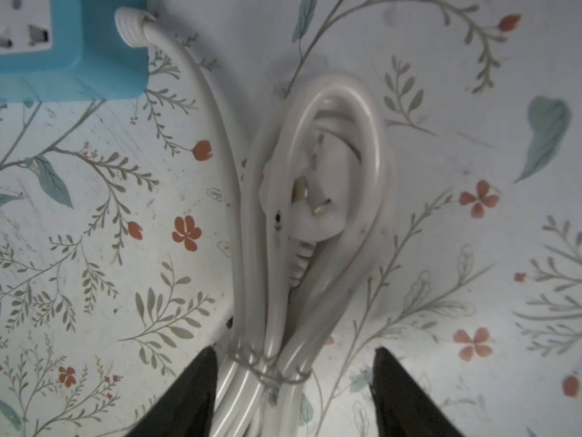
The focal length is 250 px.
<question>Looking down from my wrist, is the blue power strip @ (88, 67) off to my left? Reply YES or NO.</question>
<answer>YES.</answer>
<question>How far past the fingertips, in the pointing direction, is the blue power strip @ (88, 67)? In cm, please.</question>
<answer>5.6 centimetres more.</answer>
